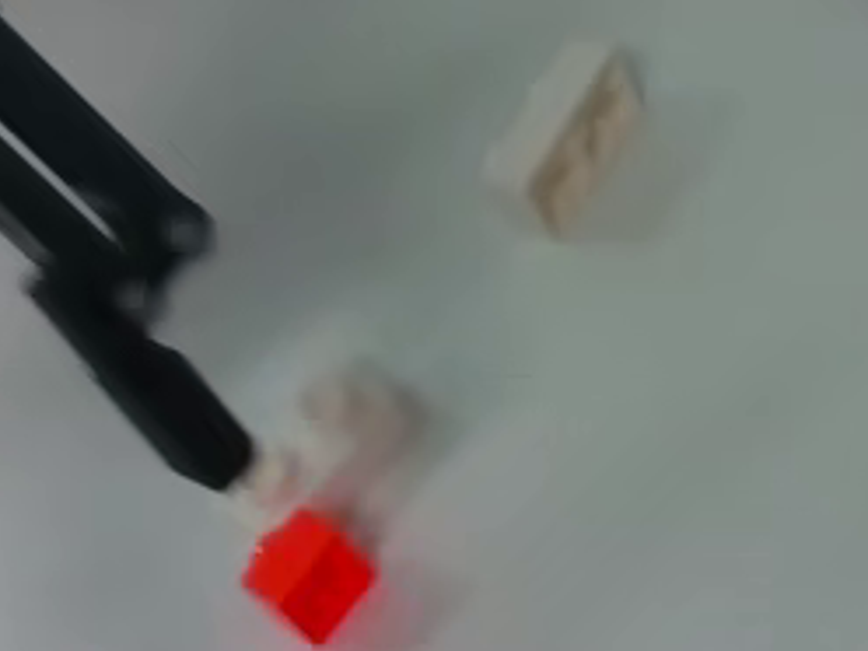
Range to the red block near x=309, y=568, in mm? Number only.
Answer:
323
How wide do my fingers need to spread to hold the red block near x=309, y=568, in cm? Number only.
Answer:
1.8
